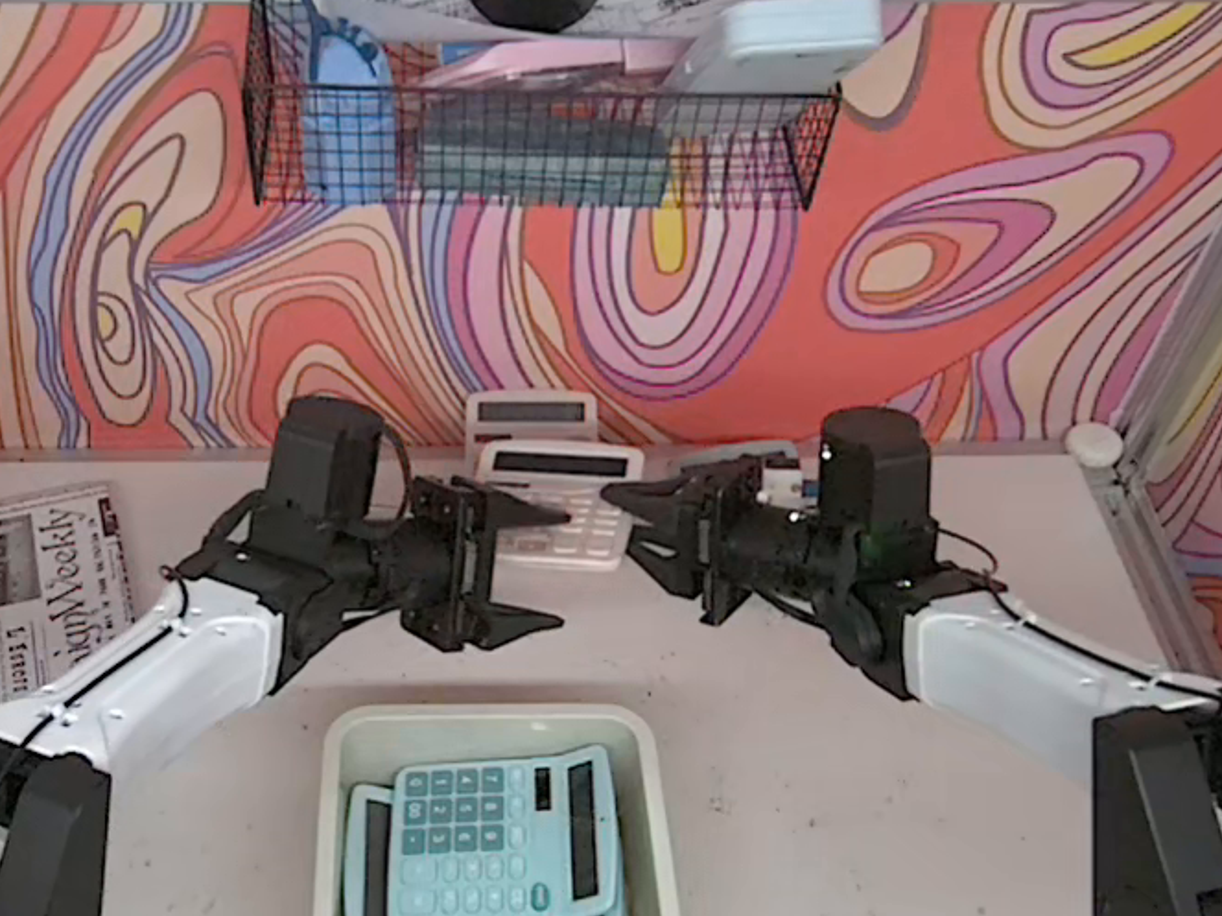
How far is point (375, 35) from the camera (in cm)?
81.1
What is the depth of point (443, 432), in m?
1.248
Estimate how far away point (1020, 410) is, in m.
1.250
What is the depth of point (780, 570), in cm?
84.4
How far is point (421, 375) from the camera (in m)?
1.201
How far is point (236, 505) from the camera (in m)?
0.761
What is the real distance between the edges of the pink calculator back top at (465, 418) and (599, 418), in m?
0.122
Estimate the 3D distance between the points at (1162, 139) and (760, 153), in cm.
35.9
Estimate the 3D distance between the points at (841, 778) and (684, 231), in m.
0.454
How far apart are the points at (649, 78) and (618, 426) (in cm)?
44.8
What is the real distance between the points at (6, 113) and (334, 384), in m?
0.351
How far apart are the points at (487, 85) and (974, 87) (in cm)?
43.7
